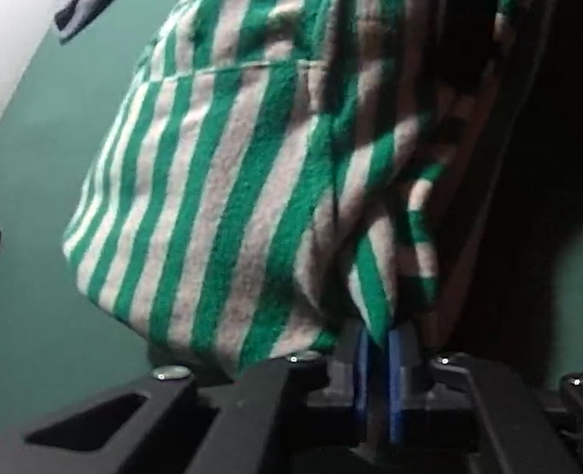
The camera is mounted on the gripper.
Q1. Is the gap between the camera and the spot at pixel [56, 308] smaller than 66cm? Yes or no?
A1. Yes

Q2. what is distance of the spot at pixel [35, 289] to the camera
A2. About 42.0cm

Q3. What distance separates the spot at pixel [555, 238] from the camera?
A3. About 18.9cm

